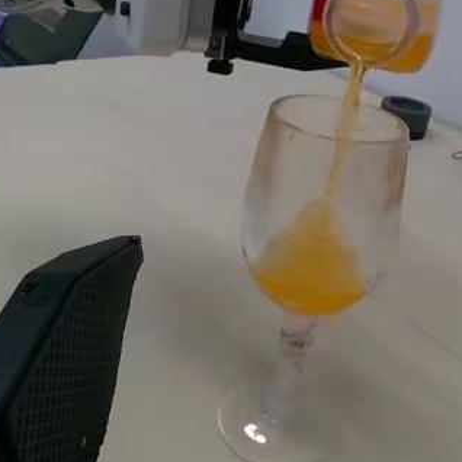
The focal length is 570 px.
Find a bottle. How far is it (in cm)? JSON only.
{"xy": [375, 10], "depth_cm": 23.8}
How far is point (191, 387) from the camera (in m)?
0.32
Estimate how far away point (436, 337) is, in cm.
38.9
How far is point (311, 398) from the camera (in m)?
0.32
